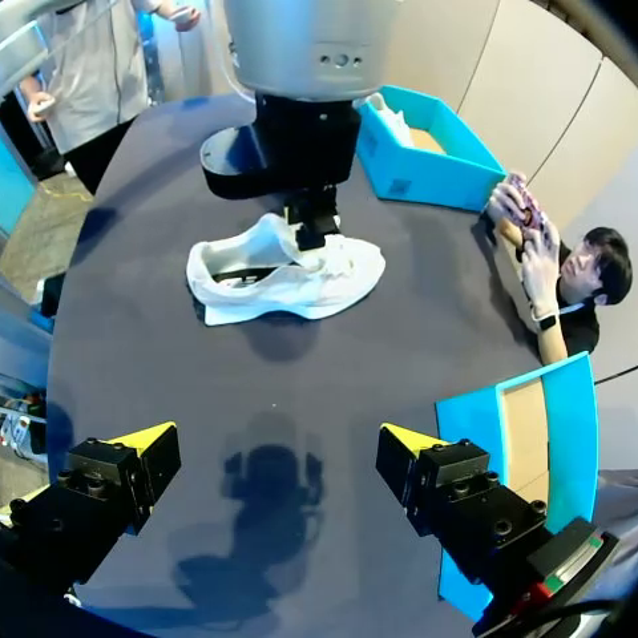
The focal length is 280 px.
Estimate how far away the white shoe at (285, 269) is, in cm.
37.6
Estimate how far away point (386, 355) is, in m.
0.397
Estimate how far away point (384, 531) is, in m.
0.304
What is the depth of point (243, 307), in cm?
37.8
